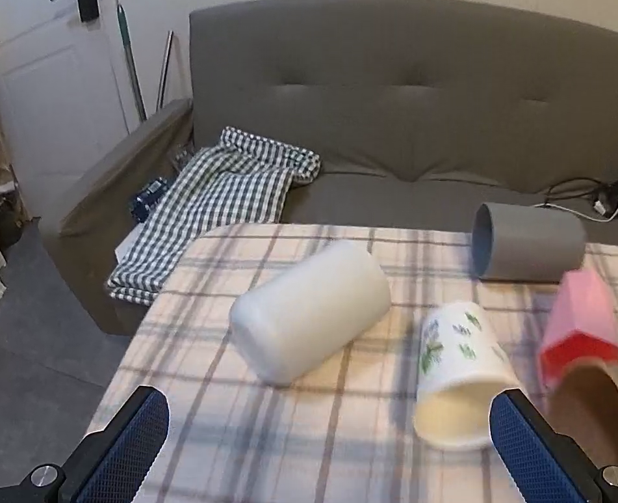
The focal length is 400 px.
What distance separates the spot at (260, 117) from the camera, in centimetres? The depth is 97.5 cm.
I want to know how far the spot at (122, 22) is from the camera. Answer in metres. Around 0.882 m.
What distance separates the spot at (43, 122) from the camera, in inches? Roughly 51.5 in from the viewpoint.
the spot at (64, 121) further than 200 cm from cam no
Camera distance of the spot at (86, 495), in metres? I'd estimate 0.060 m.
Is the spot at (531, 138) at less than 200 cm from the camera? yes
